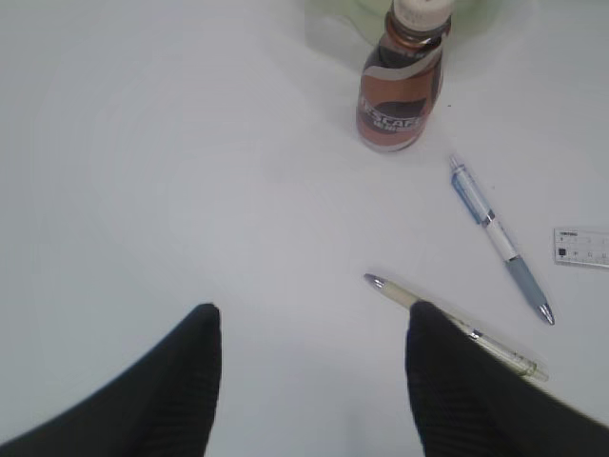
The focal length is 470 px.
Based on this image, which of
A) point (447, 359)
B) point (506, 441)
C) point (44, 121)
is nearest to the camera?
point (506, 441)

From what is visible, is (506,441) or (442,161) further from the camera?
(442,161)

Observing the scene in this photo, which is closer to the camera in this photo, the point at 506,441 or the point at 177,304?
the point at 506,441

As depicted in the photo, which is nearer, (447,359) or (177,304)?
(447,359)

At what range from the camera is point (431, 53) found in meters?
0.272

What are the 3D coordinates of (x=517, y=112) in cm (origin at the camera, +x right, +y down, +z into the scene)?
(17.9, -8.4, 39.7)

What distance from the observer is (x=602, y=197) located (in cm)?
37.7

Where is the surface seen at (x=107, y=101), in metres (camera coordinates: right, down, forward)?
(-0.175, -0.099, 0.417)

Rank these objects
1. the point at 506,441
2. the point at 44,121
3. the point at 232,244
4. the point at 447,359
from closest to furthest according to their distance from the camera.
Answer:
the point at 506,441, the point at 447,359, the point at 232,244, the point at 44,121

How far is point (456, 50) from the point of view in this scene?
41.3 centimetres

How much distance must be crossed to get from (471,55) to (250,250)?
0.255 m

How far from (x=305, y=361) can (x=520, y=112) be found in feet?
0.887

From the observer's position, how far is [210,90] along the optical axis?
415mm

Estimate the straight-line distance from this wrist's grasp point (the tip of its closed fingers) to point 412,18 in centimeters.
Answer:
19.1

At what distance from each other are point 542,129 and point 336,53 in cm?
18.6

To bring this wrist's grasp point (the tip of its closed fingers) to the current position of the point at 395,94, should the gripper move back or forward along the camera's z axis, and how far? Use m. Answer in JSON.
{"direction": "forward", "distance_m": 0.185}

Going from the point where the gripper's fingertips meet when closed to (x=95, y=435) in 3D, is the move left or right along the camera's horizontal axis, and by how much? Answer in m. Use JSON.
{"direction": "left", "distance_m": 0.031}

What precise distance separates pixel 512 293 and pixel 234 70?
0.973ft

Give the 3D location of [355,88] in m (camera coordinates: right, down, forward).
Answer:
(0.044, -0.109, 0.409)

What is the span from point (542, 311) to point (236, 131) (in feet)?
0.922

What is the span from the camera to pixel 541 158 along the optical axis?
387mm

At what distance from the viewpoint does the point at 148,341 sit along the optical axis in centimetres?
36.3

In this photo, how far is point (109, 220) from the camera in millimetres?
389

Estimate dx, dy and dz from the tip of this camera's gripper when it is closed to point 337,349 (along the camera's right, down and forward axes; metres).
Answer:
(0.022, 0.072, 0.236)

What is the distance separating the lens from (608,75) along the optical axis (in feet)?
1.317

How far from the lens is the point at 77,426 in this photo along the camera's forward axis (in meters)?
0.068

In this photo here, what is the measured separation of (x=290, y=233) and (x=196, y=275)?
0.082 m
